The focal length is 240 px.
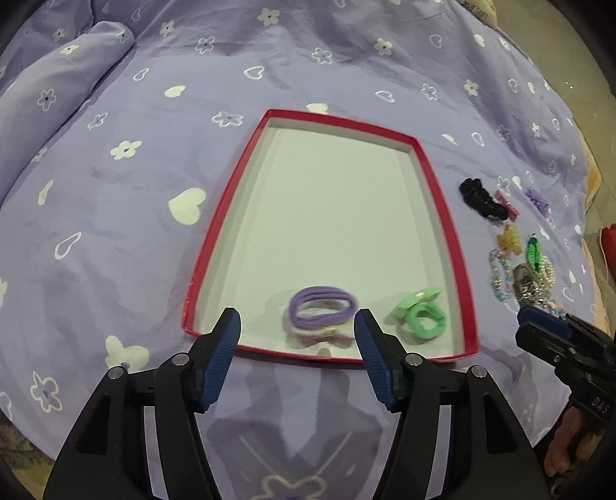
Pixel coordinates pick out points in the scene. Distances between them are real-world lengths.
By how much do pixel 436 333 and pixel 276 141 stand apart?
268 mm

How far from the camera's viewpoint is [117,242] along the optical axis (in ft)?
0.54

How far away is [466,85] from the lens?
345mm

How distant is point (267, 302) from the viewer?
166 mm

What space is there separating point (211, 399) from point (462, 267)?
0.21 metres

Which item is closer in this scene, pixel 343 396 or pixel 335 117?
pixel 343 396

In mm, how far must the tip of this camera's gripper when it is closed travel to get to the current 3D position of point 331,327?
39

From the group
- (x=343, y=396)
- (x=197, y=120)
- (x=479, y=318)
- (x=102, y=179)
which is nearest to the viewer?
(x=343, y=396)

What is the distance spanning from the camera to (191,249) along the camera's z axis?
0.584ft

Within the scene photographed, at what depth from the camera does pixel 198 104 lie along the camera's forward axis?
27.7 centimetres

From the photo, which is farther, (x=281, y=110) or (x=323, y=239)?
(x=281, y=110)

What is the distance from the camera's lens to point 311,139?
0.28 meters

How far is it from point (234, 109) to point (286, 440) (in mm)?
365

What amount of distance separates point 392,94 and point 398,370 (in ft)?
1.51

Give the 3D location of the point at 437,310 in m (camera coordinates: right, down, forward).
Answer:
(0.115, 0.047, 0.166)

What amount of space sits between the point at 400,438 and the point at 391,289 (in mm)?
151

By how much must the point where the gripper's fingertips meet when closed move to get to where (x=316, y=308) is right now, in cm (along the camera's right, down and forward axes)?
(1.4, 0.5, 3.8)

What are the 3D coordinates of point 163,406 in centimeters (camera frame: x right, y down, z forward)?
(-4.0, 4.5, 5.1)

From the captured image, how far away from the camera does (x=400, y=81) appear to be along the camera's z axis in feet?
1.19

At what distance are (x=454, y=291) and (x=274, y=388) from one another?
16.8 centimetres

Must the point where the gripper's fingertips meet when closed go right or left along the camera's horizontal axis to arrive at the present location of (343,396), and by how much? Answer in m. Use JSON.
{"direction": "right", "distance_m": 0.028}

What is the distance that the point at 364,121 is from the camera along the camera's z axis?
318mm

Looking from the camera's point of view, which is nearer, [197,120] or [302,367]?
[302,367]

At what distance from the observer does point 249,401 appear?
11.7cm

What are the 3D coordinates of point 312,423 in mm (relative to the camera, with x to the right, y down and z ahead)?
(9, 96, 108)

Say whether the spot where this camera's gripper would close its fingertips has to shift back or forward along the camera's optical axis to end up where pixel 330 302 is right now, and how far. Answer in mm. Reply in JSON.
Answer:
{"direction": "forward", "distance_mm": 41}

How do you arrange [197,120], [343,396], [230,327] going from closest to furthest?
[230,327]
[343,396]
[197,120]
